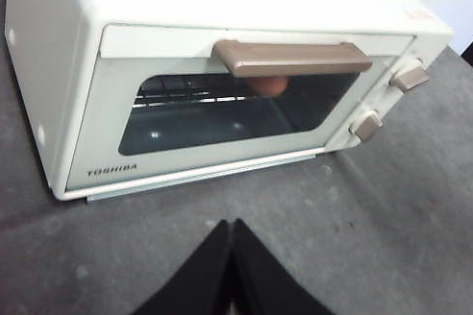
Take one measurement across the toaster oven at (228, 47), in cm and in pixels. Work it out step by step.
Actual size ≈ 42.2 cm
Edges: (9, 47), (443, 47)
Apparent size = 443 - 9 = 434 px
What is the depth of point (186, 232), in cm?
40.2
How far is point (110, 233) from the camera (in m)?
0.373
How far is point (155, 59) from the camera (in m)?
0.274
